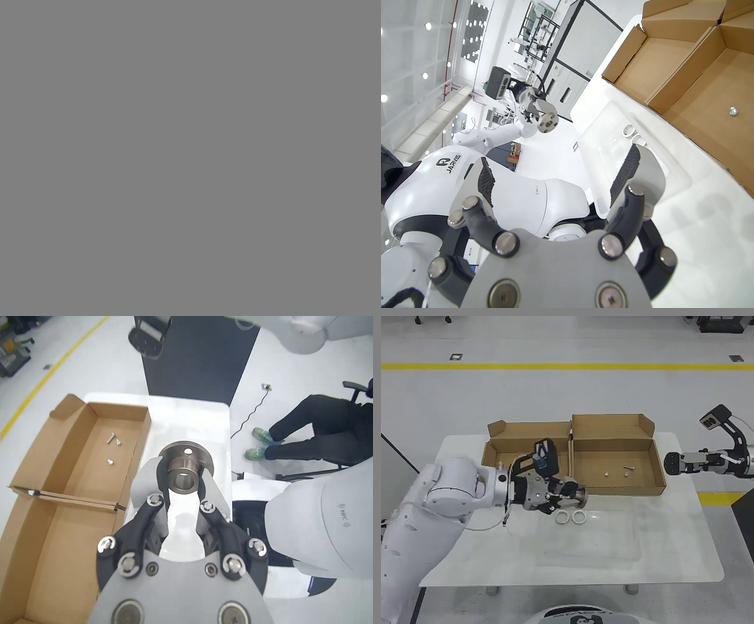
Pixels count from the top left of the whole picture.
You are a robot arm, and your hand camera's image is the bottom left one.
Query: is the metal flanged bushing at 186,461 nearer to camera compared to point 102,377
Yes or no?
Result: Yes.
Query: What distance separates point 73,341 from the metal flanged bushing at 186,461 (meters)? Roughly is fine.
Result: 3.38 meters.
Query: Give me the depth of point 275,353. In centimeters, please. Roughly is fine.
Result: 207 centimeters.
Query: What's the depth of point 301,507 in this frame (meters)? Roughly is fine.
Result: 0.28 meters.
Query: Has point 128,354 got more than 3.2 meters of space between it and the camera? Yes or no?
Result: No.
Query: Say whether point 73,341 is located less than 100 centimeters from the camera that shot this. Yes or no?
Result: No.
